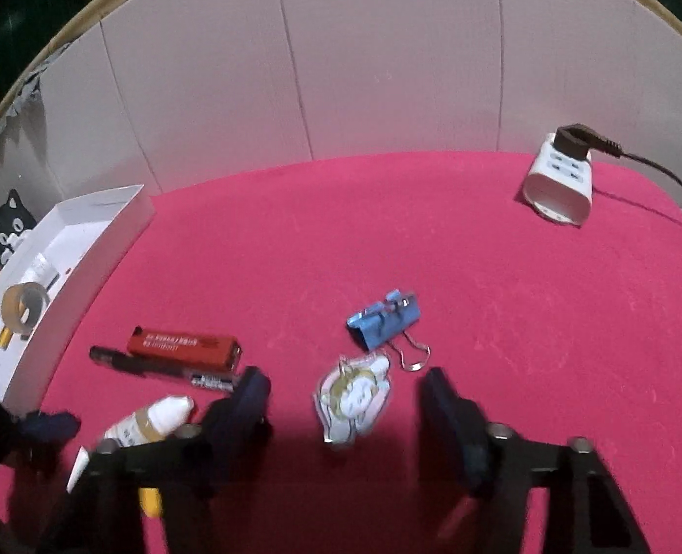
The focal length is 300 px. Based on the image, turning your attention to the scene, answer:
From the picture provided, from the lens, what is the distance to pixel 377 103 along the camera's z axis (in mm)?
245

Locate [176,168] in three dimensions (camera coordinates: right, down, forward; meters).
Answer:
(-0.189, -0.126, 0.292)

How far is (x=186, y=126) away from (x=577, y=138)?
0.375m

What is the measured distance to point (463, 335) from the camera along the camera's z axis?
0.133 meters

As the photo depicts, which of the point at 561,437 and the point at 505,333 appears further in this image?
the point at 505,333

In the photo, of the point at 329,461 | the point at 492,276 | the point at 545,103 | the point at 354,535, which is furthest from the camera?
the point at 545,103

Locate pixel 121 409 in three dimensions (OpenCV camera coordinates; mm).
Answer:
(-128, 75, 127)

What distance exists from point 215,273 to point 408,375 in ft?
0.462

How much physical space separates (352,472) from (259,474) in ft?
0.128

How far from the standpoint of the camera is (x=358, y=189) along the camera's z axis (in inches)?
9.33

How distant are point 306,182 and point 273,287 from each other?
125 mm

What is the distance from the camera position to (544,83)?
0.660 ft

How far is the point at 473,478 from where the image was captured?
5.8 centimetres

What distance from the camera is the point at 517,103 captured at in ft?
0.736

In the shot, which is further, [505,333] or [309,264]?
[309,264]

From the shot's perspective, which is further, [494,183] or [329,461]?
[494,183]

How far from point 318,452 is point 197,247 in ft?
0.592

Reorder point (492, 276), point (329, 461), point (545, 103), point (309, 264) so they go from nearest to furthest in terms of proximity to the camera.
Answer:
point (329, 461), point (492, 276), point (309, 264), point (545, 103)

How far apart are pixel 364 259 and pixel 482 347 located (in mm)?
86

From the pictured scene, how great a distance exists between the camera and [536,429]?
93mm

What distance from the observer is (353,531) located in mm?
81

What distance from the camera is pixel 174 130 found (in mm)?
259

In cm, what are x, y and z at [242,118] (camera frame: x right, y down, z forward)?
(-9.7, -15.7, 25.6)
